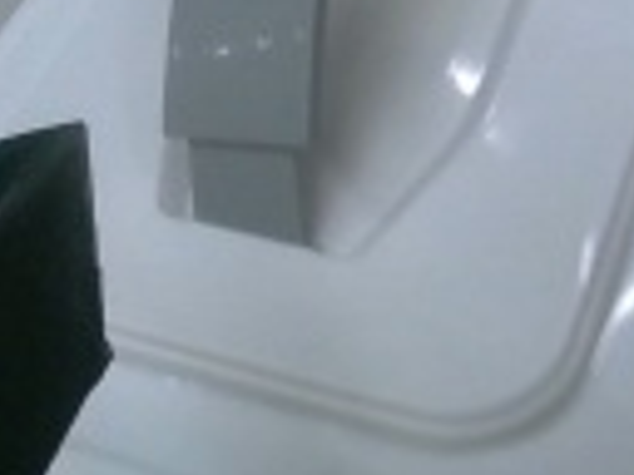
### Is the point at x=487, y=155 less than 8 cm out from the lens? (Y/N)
N

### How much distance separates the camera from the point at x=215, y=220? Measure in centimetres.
Maybe 16.0 cm.

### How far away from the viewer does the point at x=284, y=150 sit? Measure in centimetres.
That's 14.9 cm.

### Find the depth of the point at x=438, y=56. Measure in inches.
It's roughly 6.7 in from the lens.

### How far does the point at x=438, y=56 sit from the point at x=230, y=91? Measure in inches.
1.5 in or so.

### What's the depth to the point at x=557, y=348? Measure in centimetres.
14.0 cm from the camera.

